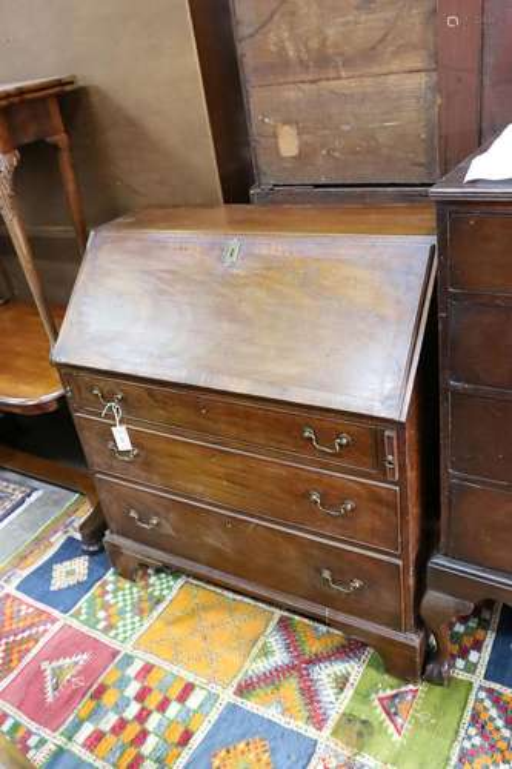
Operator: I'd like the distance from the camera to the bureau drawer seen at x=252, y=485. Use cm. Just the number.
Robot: 233
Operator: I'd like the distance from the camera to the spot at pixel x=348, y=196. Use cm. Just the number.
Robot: 249
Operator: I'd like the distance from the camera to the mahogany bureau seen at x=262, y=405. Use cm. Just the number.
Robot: 216
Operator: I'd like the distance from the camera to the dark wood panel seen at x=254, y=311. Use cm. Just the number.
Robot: 220
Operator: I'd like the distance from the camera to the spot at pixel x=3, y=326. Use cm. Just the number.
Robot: 323
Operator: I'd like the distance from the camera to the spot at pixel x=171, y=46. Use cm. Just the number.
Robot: 253
